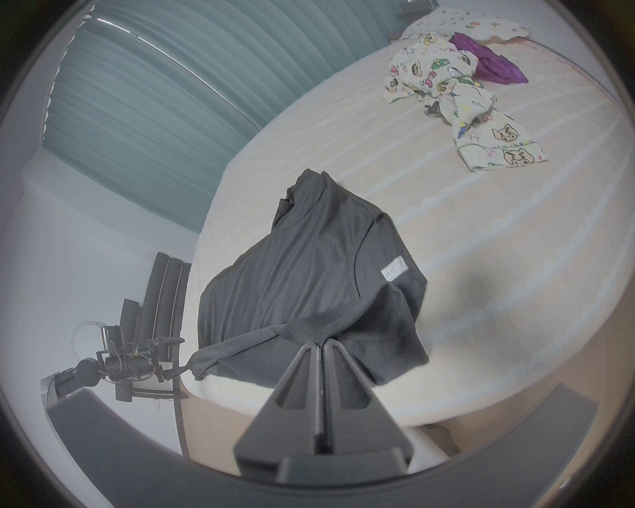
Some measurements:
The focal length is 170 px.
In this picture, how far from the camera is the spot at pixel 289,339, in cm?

24.0 centimeters.

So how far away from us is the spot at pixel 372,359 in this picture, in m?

0.162 meters.

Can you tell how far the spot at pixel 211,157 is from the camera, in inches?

54.0 inches.

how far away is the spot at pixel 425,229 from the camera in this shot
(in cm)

19.8 centimeters.

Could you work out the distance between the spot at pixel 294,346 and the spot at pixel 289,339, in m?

0.014 meters.

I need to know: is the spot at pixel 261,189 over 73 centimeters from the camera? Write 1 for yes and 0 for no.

0

